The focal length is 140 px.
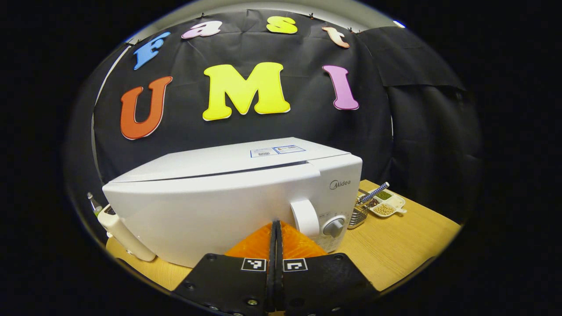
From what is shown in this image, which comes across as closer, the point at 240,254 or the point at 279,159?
the point at 240,254

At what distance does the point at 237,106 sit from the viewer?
18.98 inches

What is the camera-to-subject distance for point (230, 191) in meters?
0.120

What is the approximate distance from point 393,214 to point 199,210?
486 mm

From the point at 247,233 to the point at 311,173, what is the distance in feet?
0.344

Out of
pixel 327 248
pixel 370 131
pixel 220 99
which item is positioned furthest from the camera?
pixel 370 131

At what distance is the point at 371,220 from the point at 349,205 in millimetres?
249

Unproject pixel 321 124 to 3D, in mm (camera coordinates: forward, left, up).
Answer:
(579, -179, 176)

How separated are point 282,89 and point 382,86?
675mm

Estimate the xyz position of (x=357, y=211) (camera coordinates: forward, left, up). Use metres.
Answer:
(0.293, -0.192, -0.147)

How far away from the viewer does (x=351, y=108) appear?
599 millimetres

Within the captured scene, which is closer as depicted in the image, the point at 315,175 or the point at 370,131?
the point at 315,175

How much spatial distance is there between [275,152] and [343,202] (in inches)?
5.04

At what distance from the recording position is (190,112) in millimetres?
425

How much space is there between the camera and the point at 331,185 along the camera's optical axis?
0.485ft

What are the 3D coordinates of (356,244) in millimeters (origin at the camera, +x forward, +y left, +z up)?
(241, -179, -227)

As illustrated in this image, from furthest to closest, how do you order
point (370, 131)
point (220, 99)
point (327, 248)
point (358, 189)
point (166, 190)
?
point (370, 131) > point (220, 99) > point (327, 248) > point (358, 189) > point (166, 190)

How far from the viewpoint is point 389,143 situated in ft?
2.289

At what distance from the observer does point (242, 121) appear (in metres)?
0.500

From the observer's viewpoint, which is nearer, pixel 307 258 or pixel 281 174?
pixel 307 258

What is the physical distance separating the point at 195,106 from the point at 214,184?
0.482 metres

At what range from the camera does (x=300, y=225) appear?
122mm

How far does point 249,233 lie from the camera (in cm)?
13.8
